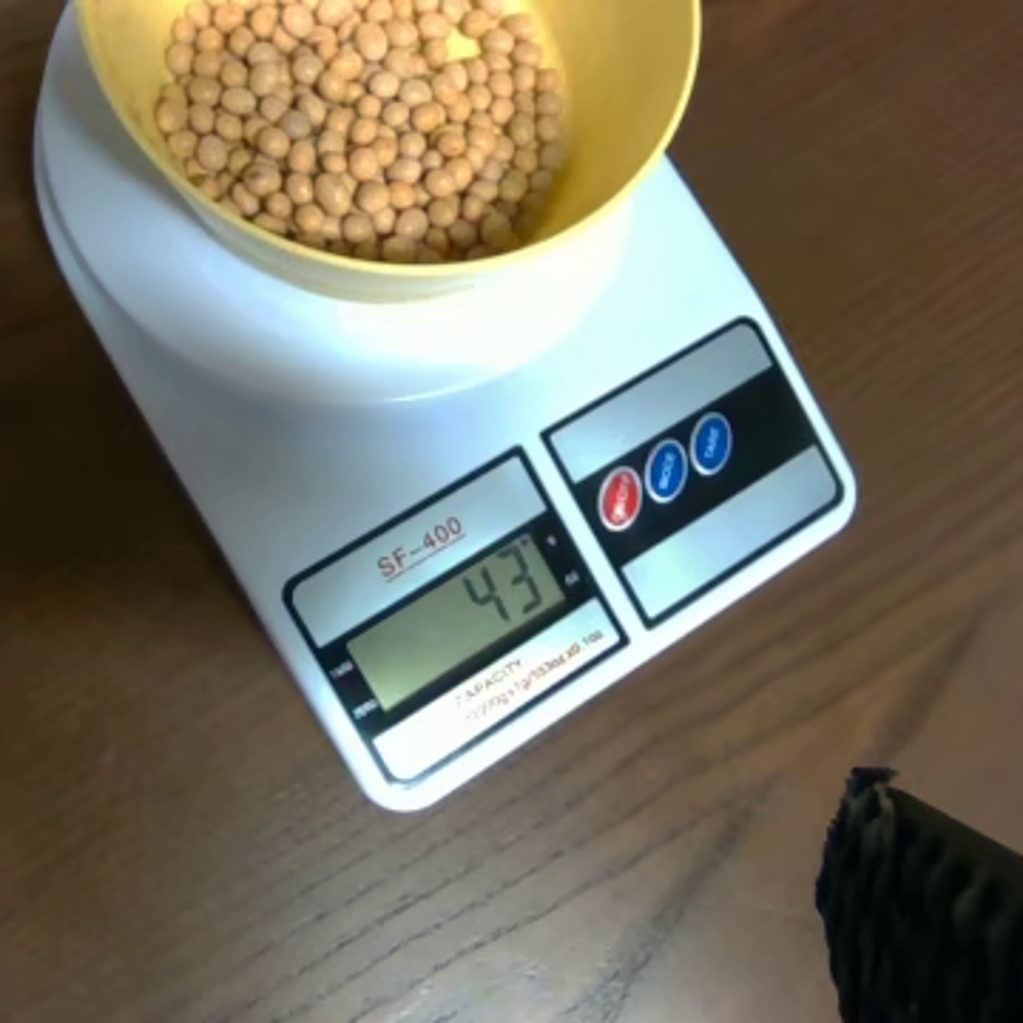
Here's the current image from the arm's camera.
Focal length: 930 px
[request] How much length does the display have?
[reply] around 5.1 cm
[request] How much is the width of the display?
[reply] around 1.8 cm
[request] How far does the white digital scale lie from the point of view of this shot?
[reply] around 22.1 cm
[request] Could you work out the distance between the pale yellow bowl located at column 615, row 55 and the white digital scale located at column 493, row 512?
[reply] around 10.5 cm
